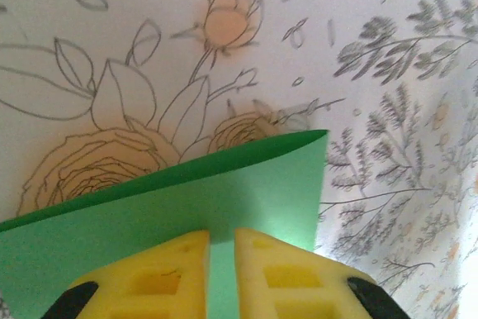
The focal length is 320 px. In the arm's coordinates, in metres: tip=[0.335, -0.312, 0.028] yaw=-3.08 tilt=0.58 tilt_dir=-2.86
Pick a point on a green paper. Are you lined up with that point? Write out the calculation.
Green paper: at (262, 184)
Spot straight below the gripper: (215, 237)
Offset right in the image ≈ 0.016 m
Offset up in the image ≈ 0.014 m
Image right, in the arm's axes = (cos(yaw), sin(yaw)) = (cos(-3.08), sin(-3.08)) = (-0.998, -0.062)
Image up, in the arm's axes = (-sin(yaw), cos(yaw)) = (0.062, -0.998)
Move = offset right · image right + offset up · image up = 0.016 · (-0.998, -0.062) + 0.014 · (0.062, -0.998) = (-0.015, -0.015) m
Target = tip + move = (0.335, -0.312) + (-0.015, -0.015) = (0.320, -0.327) m
Distance to move = √((-0.015)² + (-0.015)²) = 0.021 m
Lined up (within 0.02 m)? 0.021 ≥ 0.02, so no
